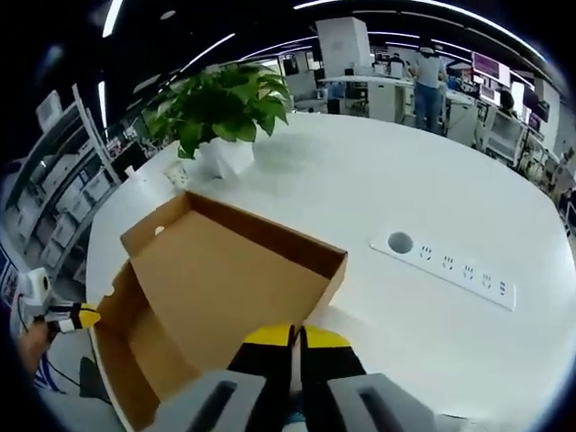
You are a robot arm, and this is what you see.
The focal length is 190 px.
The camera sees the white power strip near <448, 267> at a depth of 207 mm.
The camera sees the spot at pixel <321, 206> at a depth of 354 mm.
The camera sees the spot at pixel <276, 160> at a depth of 531 mm.
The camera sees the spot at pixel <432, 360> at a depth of 129 mm.
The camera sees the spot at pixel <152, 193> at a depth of 626 mm.
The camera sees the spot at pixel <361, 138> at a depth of 550 mm.
